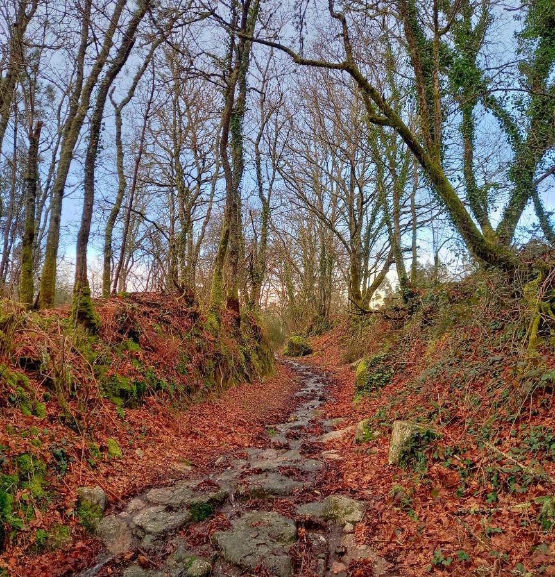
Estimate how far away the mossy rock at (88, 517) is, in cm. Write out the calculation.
Edges: (89, 502), (89, 531)
True span ≈ 27.9 cm
Apparent span = 531 − 502 = 29 px
Focal length ≈ 380 px
Depth = focal length × true span / apparent span = 380 × 27.9 / 29 = 365.6 cm
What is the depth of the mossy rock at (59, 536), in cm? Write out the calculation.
Edges: (46, 540), (72, 540)
True span ≈ 23.0 cm
Apparent span = 72 − 46 = 26 px
Depth = focal length × true span / apparent span = 380 × 23.0 / 26 = 336.2 cm
